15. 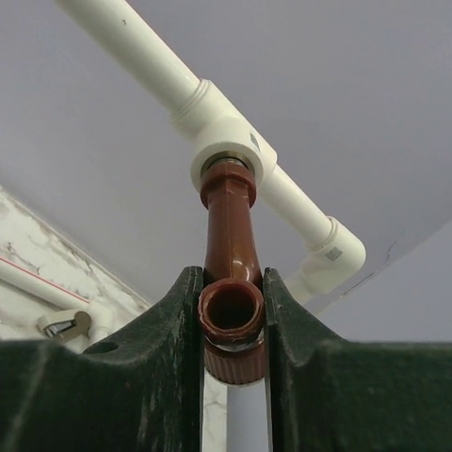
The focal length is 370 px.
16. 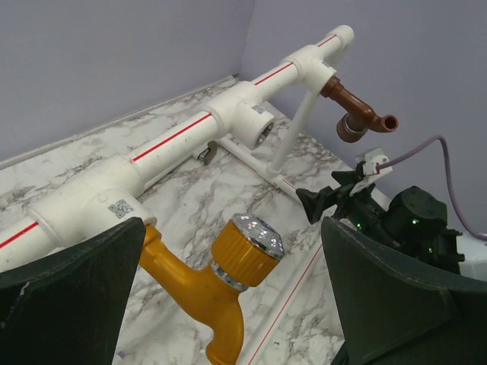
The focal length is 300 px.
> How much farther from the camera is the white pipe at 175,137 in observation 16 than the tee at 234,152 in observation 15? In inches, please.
2.0in.
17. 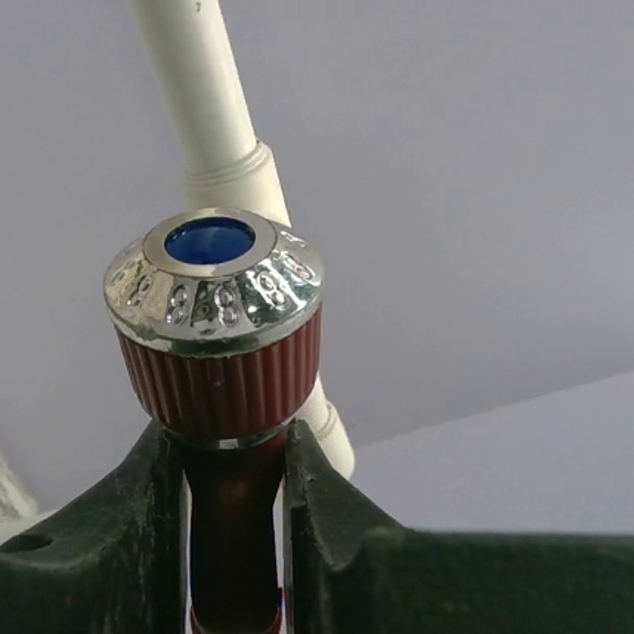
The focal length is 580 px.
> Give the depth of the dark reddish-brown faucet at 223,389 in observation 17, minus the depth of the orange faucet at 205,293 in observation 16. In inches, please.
-3.1in.
